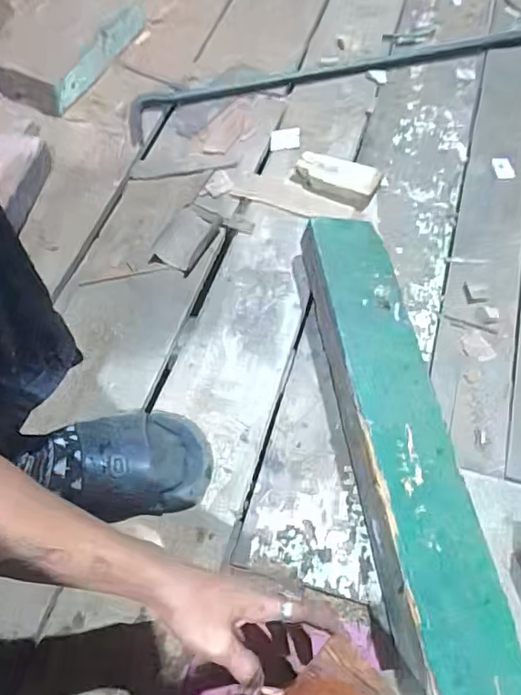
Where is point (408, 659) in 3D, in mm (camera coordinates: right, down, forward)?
(139, 292, 479)

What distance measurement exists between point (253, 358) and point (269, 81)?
568 mm

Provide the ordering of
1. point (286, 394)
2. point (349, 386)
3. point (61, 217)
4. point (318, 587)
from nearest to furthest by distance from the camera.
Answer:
point (318, 587) < point (349, 386) < point (286, 394) < point (61, 217)

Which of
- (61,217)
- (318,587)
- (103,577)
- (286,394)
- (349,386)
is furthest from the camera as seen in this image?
(61,217)

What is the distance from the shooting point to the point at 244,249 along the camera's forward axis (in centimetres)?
82.7

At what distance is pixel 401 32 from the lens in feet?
3.525

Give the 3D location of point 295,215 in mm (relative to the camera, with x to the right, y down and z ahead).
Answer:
(53, -198, 848)

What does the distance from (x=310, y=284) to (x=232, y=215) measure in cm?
19.0

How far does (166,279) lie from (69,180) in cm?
27.9

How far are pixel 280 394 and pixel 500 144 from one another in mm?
601

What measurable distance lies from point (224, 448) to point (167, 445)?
0.242ft

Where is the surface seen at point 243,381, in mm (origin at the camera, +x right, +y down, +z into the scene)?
(-22, 45, 697)

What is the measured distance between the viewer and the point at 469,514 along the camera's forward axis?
0.541 metres

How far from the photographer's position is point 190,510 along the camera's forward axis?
23.54 inches

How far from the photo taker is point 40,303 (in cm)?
46.3

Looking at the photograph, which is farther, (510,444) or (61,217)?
(61,217)

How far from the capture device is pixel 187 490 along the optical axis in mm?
592

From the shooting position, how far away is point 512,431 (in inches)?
26.05

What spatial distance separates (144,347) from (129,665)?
387 mm

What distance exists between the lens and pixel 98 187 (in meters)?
0.910

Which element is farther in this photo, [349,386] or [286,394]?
[286,394]

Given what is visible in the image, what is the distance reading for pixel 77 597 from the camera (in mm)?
547

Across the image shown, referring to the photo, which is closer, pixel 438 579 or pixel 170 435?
pixel 438 579
